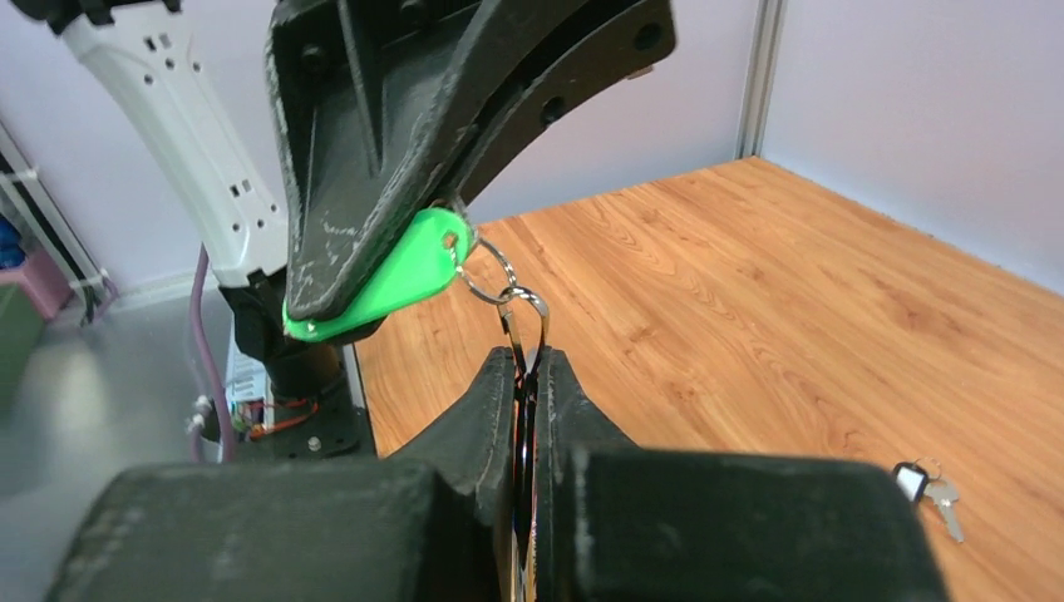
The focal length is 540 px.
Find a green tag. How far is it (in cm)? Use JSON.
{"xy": [415, 275], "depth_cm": 11.4}
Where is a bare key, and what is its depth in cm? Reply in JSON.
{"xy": [940, 489], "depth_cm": 39.2}
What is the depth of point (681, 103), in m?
0.870
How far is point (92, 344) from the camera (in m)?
0.618
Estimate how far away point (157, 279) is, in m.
0.710
